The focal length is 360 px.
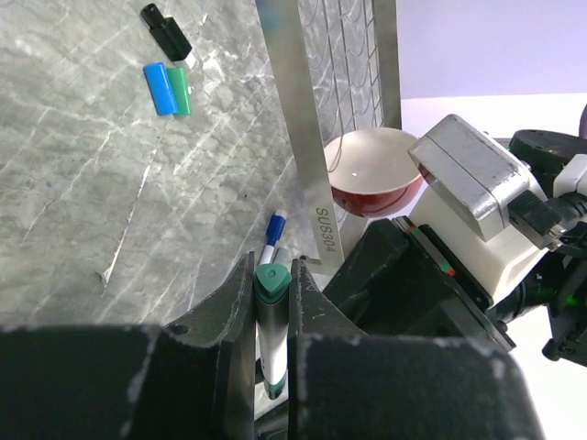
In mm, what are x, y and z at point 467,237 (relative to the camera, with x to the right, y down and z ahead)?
(80, 7, 164)

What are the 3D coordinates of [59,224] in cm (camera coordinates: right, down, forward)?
(-11.9, 0.1, 18.2)

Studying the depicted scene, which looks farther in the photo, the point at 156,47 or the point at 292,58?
the point at 292,58

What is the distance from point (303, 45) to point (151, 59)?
9.8 centimetres

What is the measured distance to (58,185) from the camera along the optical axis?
0.588 ft

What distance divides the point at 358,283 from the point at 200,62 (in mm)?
194

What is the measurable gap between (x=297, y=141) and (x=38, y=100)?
0.601 feet

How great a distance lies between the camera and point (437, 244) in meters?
0.180

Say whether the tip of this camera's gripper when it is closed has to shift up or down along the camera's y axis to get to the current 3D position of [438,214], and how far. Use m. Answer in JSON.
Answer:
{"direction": "up", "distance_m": 0.022}

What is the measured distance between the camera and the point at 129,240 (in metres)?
0.222

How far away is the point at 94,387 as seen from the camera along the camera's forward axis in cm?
3.0

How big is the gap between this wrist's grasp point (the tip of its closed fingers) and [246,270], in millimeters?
31

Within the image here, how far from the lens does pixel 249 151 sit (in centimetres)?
32.9

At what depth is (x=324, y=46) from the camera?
0.451m

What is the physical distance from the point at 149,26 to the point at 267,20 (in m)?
0.076

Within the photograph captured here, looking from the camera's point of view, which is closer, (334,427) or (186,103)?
(334,427)

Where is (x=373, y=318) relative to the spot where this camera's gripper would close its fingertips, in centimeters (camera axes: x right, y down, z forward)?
(5.2, 3.7, 5.4)

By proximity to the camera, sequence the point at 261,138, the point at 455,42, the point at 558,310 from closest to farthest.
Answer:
the point at 558,310 < the point at 261,138 < the point at 455,42

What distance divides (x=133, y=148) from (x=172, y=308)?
0.117 meters

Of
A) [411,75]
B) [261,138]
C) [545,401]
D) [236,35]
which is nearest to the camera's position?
[236,35]

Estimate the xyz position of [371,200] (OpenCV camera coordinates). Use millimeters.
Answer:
(77, -21, 351)

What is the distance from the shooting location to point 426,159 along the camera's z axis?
0.485 feet

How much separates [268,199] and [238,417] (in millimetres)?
306

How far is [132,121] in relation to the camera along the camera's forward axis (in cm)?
21.4

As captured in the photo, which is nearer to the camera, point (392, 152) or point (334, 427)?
point (334, 427)

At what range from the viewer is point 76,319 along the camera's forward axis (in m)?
0.196

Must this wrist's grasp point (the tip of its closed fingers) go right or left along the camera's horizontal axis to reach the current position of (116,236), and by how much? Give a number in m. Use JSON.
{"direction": "left", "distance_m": 0.099}
